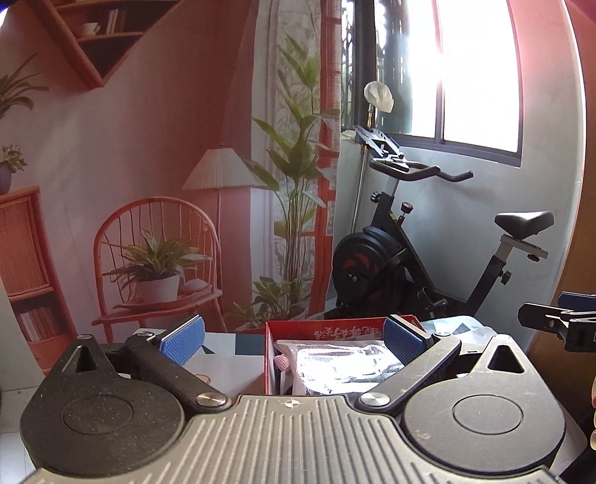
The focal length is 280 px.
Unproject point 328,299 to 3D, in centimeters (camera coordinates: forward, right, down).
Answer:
(163.0, 21.1, 28.6)

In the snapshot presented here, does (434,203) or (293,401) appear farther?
(434,203)

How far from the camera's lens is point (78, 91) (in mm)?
477

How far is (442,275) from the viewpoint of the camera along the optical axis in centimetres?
131.1

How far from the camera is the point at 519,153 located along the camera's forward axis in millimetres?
949

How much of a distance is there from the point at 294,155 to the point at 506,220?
0.810 m

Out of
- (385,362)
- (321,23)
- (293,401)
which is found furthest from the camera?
(321,23)

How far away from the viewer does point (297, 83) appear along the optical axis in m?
0.855

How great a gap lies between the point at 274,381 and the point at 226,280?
576mm

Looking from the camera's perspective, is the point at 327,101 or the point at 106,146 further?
the point at 327,101

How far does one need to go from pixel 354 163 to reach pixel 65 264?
4.965 feet

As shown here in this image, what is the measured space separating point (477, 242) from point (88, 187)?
153.1 centimetres

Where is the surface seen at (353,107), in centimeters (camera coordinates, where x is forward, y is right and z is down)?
(165.8, 40.5, -96.8)

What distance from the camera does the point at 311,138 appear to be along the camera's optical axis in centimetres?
96.3

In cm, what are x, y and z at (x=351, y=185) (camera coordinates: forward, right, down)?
(160.5, 34.7, -39.2)

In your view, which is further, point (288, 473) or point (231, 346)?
point (231, 346)

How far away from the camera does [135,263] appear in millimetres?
741

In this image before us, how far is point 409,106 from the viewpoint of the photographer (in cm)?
143.9

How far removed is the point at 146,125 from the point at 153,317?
603mm

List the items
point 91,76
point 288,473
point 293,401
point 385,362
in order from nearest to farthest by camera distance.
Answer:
point 288,473 < point 293,401 < point 385,362 < point 91,76

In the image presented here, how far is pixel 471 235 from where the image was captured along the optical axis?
3.752 feet

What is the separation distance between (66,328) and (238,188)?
737mm

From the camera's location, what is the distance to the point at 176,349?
10.6 cm
